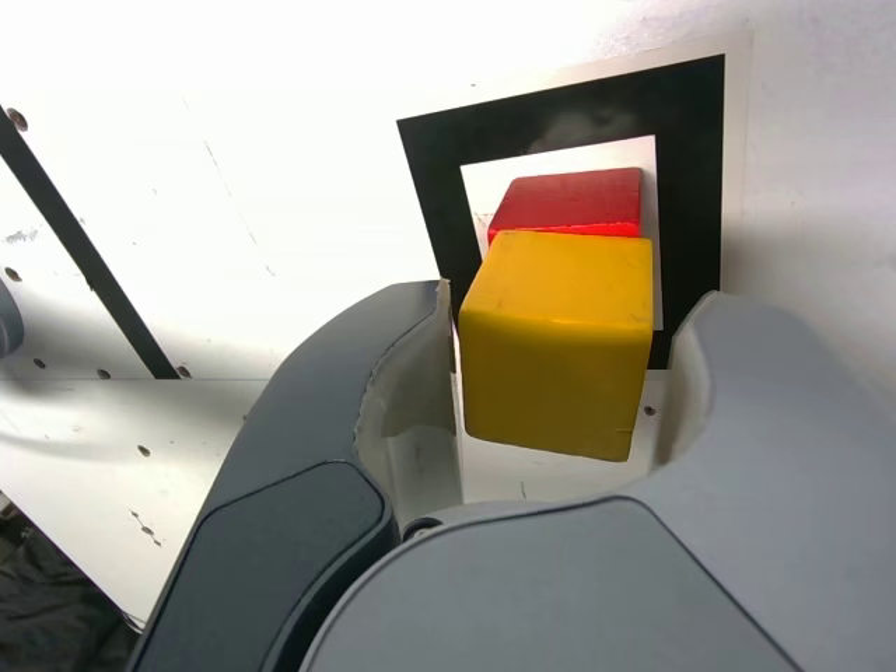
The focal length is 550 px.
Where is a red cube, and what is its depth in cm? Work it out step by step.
Position in the image: (571, 203)
Edge pixels: (497, 207), (641, 202)
Size in the image = √((641 − 497)² + (207 − 202)²) = 144 px
Real size ≈ 4.0 cm
Distance from the camera = focal length × real size / size in the image = 550 × 4.0 / 144 = 15.3 cm
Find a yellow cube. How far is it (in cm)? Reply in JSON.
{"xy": [557, 343], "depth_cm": 11.5}
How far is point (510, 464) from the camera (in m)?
0.263
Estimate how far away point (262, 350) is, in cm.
26.7
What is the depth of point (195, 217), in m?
0.230
